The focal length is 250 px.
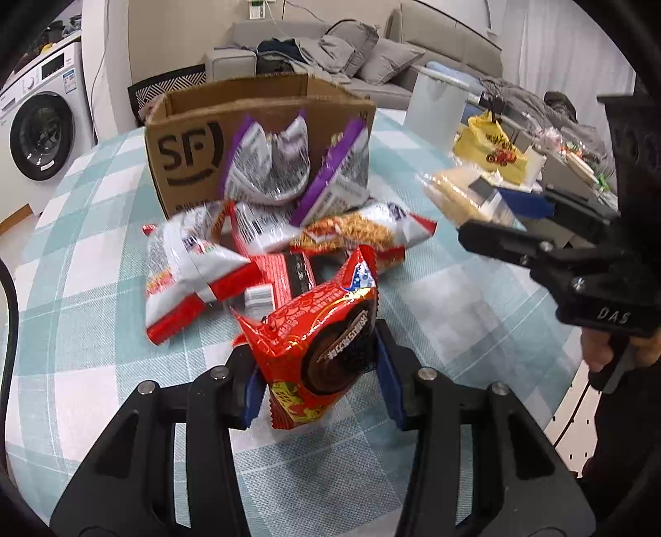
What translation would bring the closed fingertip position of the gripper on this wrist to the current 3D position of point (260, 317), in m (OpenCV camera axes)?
(-0.041, 0.004, 0.029)

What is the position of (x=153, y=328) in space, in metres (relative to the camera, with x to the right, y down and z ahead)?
(-0.120, 0.050, 0.146)

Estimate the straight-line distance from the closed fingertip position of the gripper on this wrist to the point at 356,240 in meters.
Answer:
0.075

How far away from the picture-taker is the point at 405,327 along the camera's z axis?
0.199 meters

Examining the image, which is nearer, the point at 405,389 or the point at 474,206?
the point at 405,389

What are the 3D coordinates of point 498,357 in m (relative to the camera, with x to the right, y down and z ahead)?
(0.166, 0.094, 0.185)

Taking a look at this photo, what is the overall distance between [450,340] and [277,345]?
174 mm

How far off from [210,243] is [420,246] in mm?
210

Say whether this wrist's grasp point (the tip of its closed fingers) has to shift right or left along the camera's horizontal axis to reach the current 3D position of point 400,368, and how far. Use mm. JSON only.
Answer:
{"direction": "right", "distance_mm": 27}

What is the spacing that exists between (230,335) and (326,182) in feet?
0.450

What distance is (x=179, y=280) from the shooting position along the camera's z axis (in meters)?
0.150

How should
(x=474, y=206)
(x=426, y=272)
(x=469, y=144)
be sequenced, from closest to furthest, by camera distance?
(x=474, y=206) < (x=426, y=272) < (x=469, y=144)

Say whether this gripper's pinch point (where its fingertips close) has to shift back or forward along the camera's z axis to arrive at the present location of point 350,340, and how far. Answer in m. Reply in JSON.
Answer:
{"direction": "back", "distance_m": 0.034}

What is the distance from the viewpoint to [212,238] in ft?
0.648

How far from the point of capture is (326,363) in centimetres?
9.2

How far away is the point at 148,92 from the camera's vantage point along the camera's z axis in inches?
43.70

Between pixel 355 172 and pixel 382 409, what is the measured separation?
0.583 feet

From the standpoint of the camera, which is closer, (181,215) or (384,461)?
(384,461)

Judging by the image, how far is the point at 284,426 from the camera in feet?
0.334

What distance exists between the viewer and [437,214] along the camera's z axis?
12.20 inches

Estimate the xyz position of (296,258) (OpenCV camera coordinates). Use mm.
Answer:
(-20, 0, 187)

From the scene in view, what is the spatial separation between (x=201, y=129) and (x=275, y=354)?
18.3 cm

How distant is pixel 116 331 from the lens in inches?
6.11

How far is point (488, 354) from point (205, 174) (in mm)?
308

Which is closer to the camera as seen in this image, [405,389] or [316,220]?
[405,389]

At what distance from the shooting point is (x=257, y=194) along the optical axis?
0.185 meters

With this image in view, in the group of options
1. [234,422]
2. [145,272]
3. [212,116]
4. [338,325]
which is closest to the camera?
[234,422]
